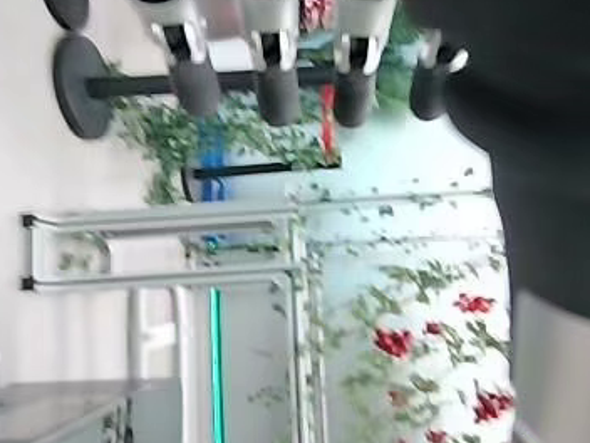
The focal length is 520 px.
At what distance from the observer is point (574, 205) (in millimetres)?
62

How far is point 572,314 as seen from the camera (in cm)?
6.8

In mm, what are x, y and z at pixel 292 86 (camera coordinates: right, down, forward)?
(0, -45, 185)

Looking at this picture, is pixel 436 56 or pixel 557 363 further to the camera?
pixel 436 56

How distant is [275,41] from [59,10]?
1.255 m

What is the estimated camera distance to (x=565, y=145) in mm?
60

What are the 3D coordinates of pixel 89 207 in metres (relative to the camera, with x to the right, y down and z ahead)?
(-0.494, -0.029, 1.333)

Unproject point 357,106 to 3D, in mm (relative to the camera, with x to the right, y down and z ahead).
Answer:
(23, -41, 194)

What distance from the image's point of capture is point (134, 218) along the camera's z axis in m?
1.203

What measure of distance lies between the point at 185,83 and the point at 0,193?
968 millimetres

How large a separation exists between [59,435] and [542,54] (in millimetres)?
538

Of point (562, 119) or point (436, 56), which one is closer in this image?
point (562, 119)

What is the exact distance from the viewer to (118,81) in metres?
1.349

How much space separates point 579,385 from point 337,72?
12.5 centimetres

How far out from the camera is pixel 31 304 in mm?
1054

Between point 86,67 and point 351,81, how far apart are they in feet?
4.268

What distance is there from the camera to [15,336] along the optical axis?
99.4 centimetres

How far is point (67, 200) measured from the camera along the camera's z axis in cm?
122.9

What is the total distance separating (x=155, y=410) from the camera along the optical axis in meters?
0.732

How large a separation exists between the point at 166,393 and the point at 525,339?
788 mm
